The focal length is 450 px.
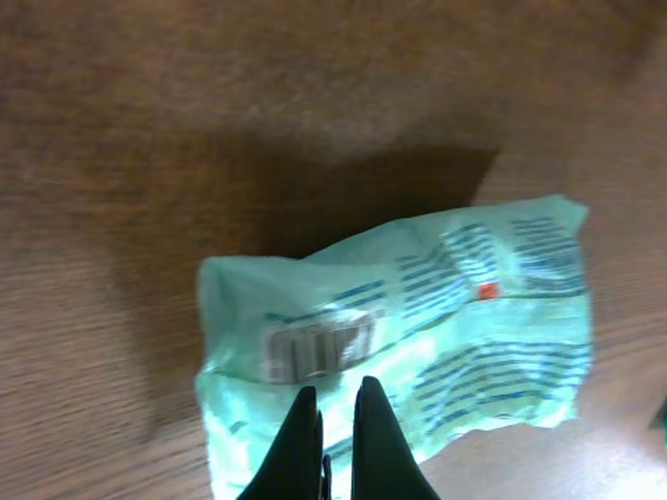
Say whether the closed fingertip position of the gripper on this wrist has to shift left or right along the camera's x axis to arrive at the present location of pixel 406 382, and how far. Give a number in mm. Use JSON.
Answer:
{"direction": "right", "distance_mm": 21}

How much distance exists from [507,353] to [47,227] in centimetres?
11.7

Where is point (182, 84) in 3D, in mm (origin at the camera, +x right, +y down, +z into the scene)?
(-32, -36, 96)

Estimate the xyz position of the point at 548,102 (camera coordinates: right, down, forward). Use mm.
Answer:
(75, -52, 157)

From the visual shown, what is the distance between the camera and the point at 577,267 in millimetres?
133

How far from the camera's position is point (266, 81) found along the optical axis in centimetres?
10.5

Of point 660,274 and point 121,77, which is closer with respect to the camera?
point 121,77

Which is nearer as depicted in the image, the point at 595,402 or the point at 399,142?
the point at 399,142

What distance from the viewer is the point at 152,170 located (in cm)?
9.9

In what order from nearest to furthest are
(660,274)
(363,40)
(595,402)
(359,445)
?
(359,445) < (363,40) < (660,274) < (595,402)

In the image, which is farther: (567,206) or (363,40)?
(567,206)

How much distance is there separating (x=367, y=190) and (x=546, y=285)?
0.057 metres

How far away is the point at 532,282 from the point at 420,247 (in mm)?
36

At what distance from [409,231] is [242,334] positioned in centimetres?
5.2

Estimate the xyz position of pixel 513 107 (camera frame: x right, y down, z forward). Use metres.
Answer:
(0.060, -0.047, 0.150)

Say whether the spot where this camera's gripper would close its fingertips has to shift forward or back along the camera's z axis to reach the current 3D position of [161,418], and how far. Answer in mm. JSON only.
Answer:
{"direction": "forward", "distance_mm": 28}

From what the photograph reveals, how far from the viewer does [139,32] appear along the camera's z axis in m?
0.088

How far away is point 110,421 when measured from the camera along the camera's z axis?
0.116m

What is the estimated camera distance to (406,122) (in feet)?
0.425

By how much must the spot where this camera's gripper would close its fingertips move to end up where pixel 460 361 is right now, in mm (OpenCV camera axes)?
(36, -4, 26)

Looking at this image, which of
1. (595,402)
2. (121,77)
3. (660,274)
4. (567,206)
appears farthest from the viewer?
(595,402)

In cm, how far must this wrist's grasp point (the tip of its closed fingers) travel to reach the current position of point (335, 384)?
0.7

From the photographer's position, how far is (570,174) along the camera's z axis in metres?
0.180

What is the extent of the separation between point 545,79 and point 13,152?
15.4 cm

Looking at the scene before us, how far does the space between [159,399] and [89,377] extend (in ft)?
0.065

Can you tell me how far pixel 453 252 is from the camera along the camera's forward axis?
0.384 ft

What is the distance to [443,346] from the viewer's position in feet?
0.389
